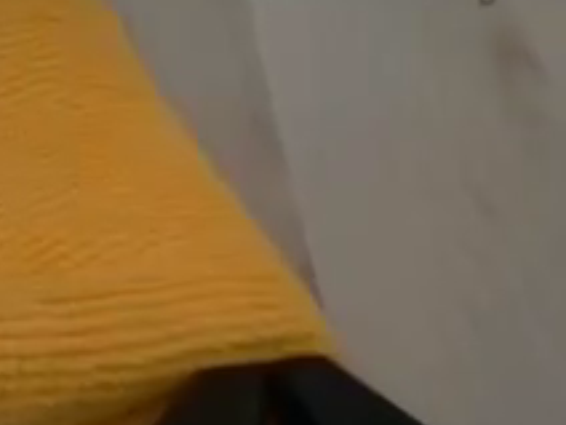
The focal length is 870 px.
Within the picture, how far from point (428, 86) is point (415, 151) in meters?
0.015

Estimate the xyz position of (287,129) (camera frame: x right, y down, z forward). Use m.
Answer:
(0.000, -0.015, 0.158)

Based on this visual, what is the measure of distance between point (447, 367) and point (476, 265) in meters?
0.018

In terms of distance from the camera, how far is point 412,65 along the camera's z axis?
16.2cm

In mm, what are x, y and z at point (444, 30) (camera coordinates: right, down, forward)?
(30, -34, 166)

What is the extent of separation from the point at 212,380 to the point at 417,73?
8.7 cm

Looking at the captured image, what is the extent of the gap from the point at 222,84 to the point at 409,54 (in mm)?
35

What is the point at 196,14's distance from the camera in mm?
179

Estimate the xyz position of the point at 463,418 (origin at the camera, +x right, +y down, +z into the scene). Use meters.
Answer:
(0.025, 0.029, 0.122)

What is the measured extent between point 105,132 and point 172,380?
0.038 m

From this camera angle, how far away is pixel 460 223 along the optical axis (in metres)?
0.141

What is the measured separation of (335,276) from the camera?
0.139 m

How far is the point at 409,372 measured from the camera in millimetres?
127

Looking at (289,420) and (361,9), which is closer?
(289,420)

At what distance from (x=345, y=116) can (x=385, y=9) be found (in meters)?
0.028

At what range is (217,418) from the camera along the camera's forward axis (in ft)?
0.267

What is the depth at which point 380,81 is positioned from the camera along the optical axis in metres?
0.161

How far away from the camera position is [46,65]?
4.97 inches

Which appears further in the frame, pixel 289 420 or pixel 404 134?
pixel 404 134

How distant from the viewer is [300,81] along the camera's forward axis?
0.164m
